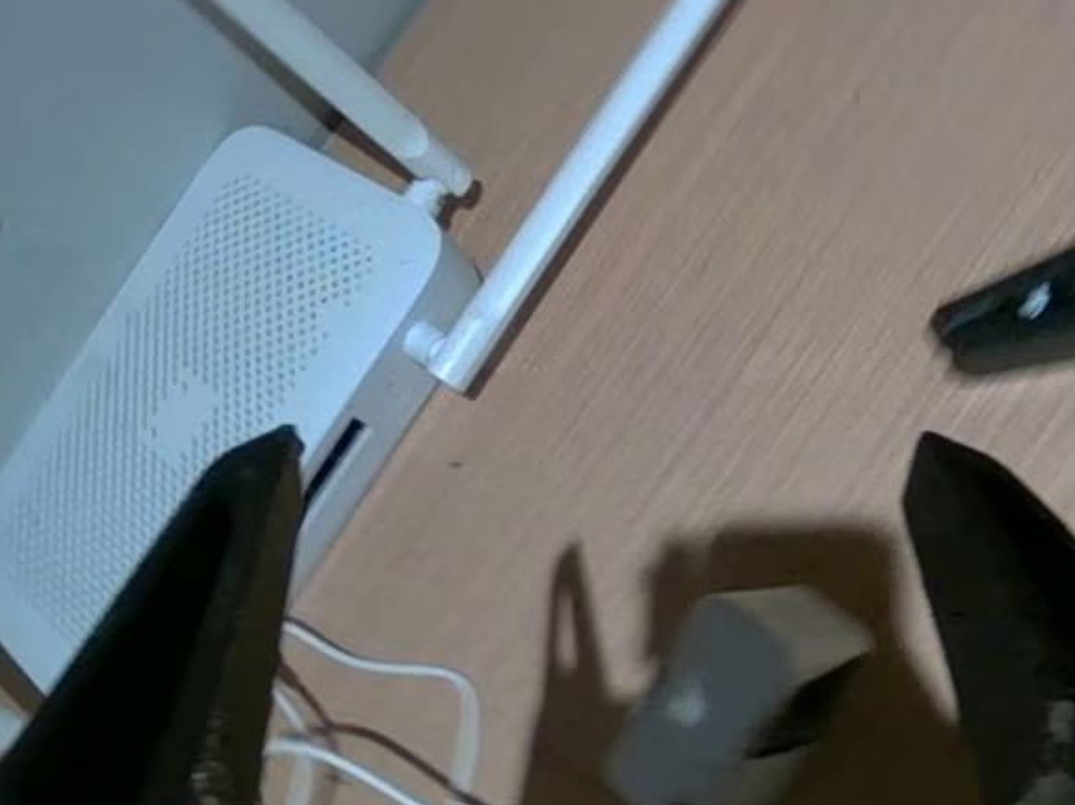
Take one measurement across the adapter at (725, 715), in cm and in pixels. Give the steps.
Real span ≈ 4.6 cm
Edges: (658, 676), (804, 760)
Span in the image = √((804 - 658)² + (760 - 676)²) = 168 px
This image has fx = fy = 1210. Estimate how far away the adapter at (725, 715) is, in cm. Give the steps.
Depth = focal length · real span / span in the image = 1210 · 4.6 / 168 = 33.1 cm
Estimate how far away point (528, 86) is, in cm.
46.3
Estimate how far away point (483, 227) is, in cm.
45.1
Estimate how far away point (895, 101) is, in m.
0.385
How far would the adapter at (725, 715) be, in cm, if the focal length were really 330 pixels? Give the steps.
Depth = focal length · real span / span in the image = 330 · 4.6 / 168 = 9.0 cm
